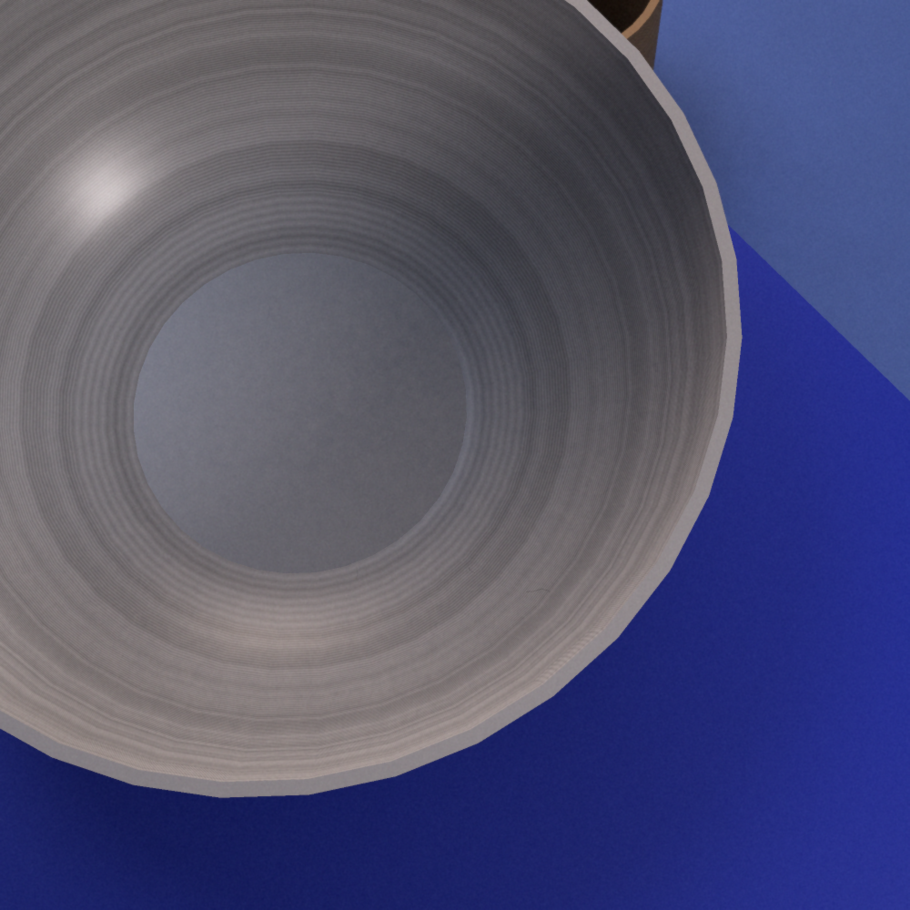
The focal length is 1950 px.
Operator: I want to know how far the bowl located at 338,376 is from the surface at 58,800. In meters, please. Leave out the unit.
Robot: 0.118
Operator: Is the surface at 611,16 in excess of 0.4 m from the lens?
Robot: Yes
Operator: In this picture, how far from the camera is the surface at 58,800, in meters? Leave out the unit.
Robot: 0.445
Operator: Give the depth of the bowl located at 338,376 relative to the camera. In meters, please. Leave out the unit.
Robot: 0.465
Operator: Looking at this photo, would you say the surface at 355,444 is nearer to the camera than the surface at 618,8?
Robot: Yes
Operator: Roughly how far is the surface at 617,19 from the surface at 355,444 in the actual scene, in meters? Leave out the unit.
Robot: 0.420
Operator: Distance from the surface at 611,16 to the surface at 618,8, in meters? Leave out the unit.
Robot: 0.012
